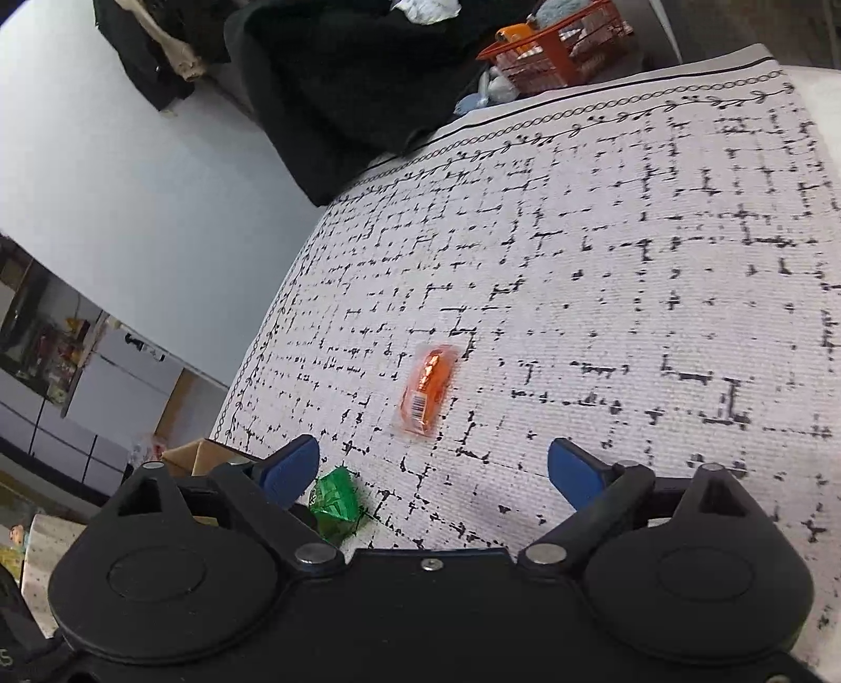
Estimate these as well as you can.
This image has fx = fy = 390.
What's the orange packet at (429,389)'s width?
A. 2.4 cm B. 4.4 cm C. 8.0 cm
A.
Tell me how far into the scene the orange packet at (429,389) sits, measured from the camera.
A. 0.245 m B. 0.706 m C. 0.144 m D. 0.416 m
A.
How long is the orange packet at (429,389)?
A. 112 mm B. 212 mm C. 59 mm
C.
